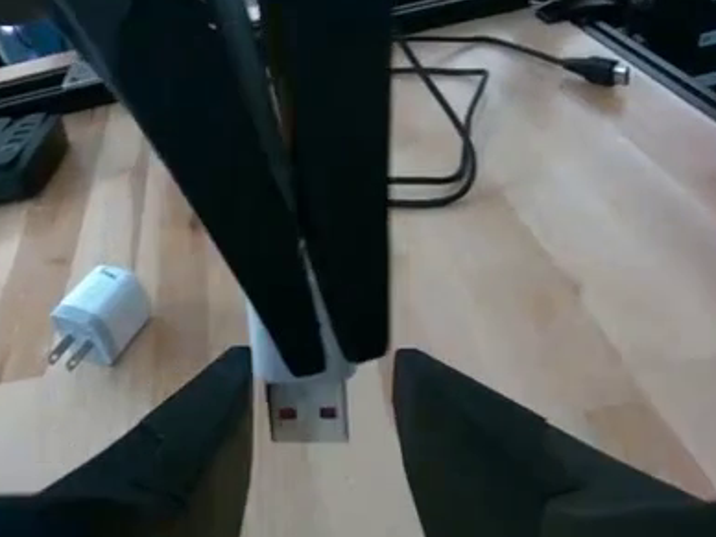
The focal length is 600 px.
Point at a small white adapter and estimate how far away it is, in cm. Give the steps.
Pixel: (96, 320)
Opposite edges: (67, 293), (125, 351)
Size in pixels = √((125 − 67)² + (351 − 293)²) = 82 px
Actual size ≈ 4.1 cm
Depth = focal length × actual size / size in pixels = 600 × 4.1 / 82 = 30.0 cm
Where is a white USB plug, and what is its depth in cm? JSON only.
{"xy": [305, 408], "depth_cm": 8.3}
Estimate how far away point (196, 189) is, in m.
0.062
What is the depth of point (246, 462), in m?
0.098
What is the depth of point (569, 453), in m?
0.068
